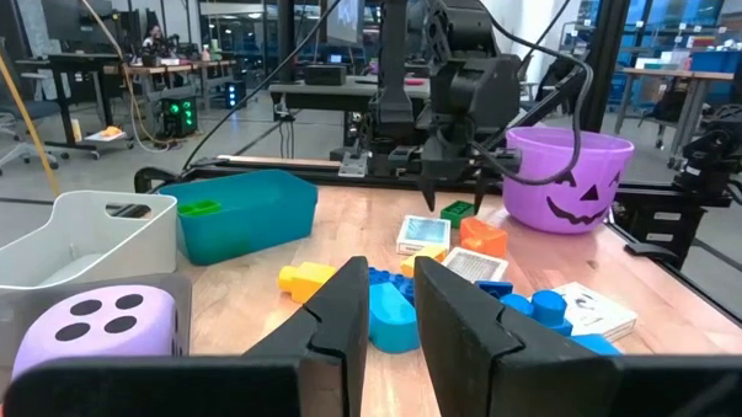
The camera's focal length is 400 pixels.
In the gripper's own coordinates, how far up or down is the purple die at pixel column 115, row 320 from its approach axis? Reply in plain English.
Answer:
Relative to where the jaws point in the wrist view, the purple die at pixel column 115, row 320 is 98 millimeters down.
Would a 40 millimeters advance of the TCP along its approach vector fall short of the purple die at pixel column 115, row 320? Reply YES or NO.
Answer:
YES
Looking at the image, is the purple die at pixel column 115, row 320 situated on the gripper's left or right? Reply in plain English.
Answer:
With respect to the fingers, the purple die at pixel column 115, row 320 is located on the left.
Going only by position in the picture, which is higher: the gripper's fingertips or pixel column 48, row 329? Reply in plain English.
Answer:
The gripper's fingertips are higher in the picture.
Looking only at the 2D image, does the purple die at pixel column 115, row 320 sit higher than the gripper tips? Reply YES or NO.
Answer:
NO.
